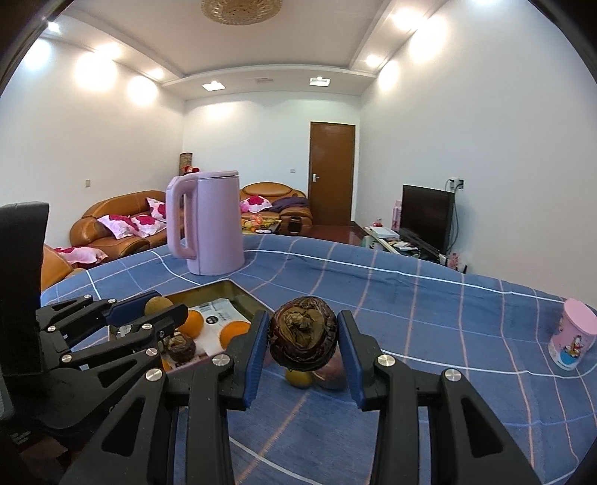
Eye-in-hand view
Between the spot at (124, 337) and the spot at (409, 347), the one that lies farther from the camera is the spot at (409, 347).
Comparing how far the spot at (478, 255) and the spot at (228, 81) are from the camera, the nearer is the spot at (478, 255).
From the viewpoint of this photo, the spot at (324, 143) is 3.96 metres away.
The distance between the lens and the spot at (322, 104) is 3.71 metres.
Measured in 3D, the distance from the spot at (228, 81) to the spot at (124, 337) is 4.49 metres.
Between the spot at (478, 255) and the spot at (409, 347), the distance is 1.36 metres.
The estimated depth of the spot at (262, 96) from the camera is 3.62 metres.
